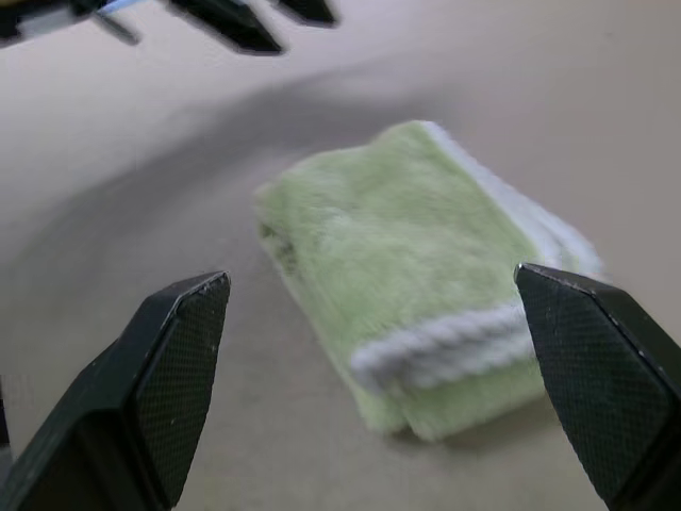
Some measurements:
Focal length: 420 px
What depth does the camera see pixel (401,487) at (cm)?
14.6 centimeters

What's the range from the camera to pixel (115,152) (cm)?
32.3 centimeters

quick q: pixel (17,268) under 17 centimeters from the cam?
No

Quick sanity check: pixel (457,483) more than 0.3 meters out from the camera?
No

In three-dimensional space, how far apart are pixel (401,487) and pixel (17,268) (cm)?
26.4 centimeters

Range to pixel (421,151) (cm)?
21.5 centimeters

